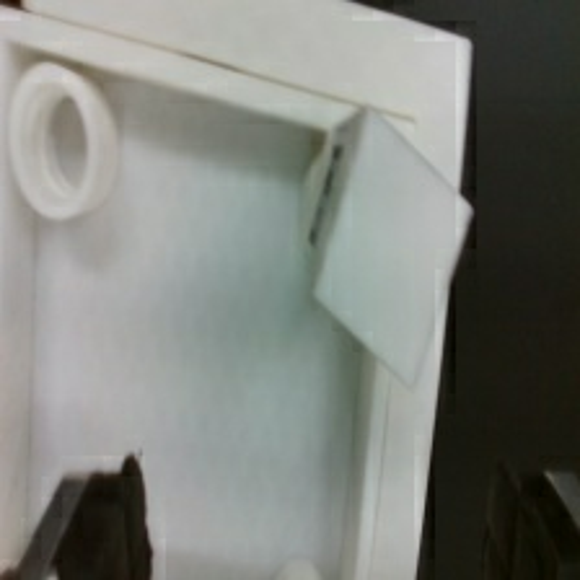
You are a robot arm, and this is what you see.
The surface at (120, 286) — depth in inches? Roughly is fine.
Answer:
7in
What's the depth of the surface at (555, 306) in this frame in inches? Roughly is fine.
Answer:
8in
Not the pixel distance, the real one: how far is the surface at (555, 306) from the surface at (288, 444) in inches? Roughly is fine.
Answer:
5in
